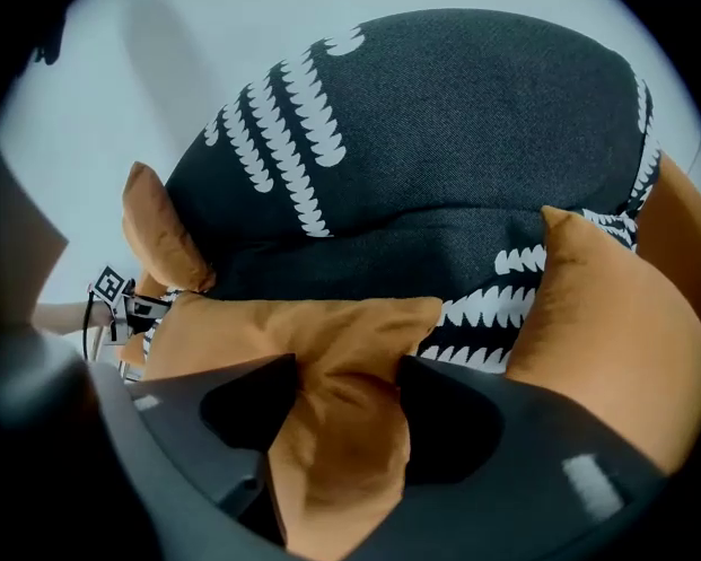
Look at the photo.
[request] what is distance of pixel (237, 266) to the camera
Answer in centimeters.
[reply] 37.2 cm
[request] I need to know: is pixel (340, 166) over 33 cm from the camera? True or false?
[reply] false
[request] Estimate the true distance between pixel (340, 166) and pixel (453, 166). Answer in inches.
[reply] 5.6 in
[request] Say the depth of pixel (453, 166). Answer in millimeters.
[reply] 163 mm
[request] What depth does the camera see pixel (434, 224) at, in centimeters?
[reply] 21.2 cm
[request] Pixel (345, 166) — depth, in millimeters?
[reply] 197 mm
